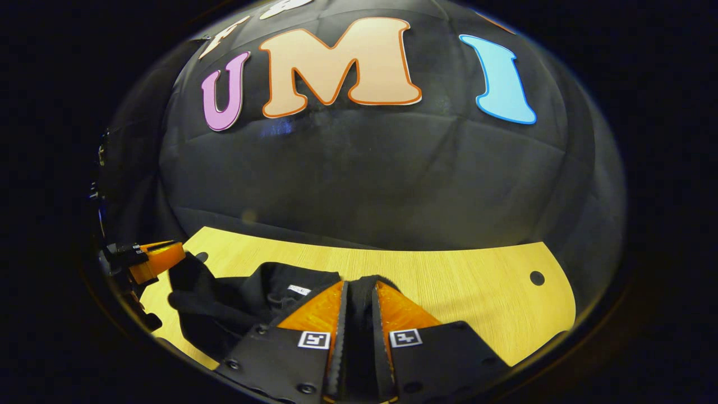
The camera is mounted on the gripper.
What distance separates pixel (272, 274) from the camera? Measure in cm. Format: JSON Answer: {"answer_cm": 31.2}
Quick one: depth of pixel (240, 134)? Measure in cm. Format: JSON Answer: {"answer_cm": 37.0}
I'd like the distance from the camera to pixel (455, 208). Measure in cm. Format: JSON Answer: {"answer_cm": 35.9}
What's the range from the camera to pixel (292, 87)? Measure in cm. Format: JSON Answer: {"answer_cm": 28.5}
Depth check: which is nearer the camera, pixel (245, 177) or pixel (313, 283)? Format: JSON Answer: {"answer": "pixel (313, 283)"}
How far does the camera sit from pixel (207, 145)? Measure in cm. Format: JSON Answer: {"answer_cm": 38.7}
